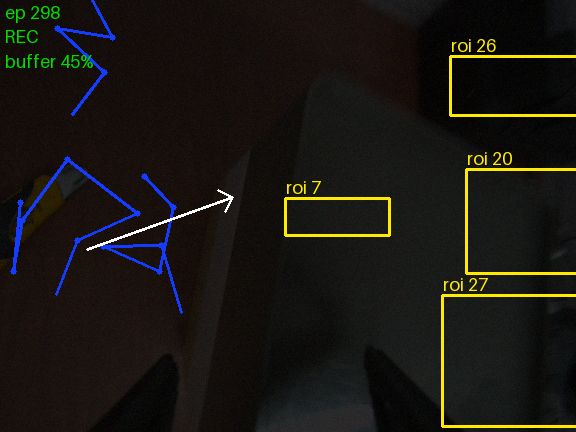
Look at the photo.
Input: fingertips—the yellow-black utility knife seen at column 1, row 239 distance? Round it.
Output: About 26cm.
